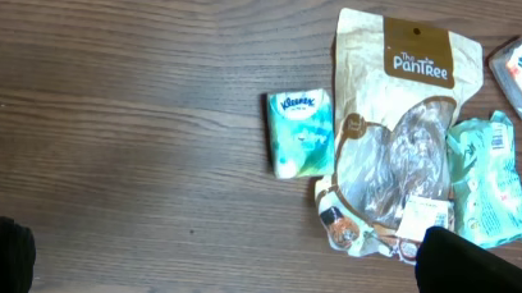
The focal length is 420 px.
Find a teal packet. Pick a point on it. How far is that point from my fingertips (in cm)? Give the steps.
Where the fingertips would meet: pixel (217, 243), depth ≈ 9.5 cm
Teal packet: pixel (493, 223), depth ≈ 38.6 cm
Forward = object depth - fingertip depth = 38.6 - 9.5 = 29.1 cm
Right of the fingertips ≈ 25.6 cm
Down from the fingertips ≈ 8.6 cm
Straight-line distance = sqrt(forward^2 + right^2 + down^2) = sqrt(29.1^2 + 25.6^2 + 8.6^2) = 39.7 cm
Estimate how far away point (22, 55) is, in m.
0.358
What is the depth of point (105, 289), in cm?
36.3
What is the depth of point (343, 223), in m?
0.373
